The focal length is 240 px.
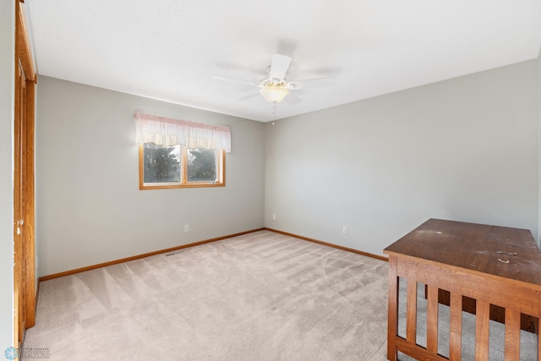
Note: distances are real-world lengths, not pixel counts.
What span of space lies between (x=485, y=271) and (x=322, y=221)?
9.86 feet

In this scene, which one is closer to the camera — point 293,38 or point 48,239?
point 293,38

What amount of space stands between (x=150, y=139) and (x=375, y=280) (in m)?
3.65

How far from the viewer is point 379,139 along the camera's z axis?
3574 mm

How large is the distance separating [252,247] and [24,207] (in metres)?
2.92

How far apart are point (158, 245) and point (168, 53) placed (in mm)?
2823

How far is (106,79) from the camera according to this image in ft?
9.65

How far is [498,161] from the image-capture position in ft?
8.67

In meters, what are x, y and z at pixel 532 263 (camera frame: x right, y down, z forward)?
(1.59, 0.50, 1.44)

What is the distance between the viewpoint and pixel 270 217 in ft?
17.4

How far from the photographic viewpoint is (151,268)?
3.21 metres

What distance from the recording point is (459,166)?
2.88m

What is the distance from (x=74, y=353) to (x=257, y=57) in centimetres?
284

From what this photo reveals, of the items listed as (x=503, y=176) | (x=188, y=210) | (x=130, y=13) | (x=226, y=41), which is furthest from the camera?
(x=188, y=210)

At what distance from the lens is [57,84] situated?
2902 millimetres

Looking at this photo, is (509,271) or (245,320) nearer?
(509,271)

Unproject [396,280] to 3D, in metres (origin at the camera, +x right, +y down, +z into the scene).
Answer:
(0.87, 0.69, 1.66)

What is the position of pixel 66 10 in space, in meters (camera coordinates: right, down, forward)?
(-1.47, -1.22, 1.71)

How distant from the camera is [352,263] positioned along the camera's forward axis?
3.41 m

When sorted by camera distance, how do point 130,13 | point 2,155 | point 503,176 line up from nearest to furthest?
point 2,155, point 130,13, point 503,176

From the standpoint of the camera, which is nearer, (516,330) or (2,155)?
(2,155)

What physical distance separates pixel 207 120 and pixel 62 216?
8.26ft

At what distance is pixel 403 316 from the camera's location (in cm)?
216
